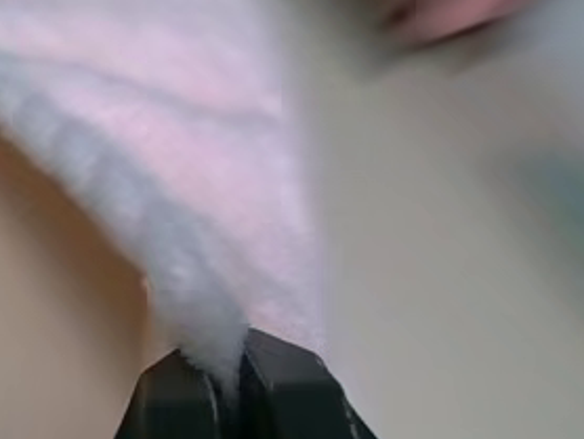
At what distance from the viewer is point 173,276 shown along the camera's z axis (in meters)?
0.09

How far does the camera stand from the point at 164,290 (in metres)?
0.09

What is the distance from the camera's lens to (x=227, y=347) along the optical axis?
8.4 cm

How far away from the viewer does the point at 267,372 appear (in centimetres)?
7.6

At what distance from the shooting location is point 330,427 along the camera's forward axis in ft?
0.23

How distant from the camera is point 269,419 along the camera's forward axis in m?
0.07

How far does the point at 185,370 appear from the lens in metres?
0.08
